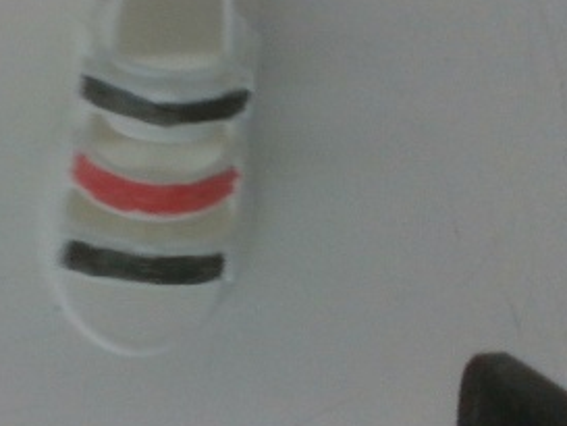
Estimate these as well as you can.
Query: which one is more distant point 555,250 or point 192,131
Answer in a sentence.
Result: Point 555,250 is deeper.
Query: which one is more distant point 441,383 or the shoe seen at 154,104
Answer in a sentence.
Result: Point 441,383 is deeper.
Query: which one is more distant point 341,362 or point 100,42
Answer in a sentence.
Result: Point 341,362 is deeper.
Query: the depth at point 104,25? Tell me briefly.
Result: Somewhere near 22.4 cm.
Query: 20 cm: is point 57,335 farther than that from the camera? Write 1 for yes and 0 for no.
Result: 1
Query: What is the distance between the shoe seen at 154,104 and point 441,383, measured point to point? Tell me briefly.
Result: Roughly 12.5 cm in a straight line.
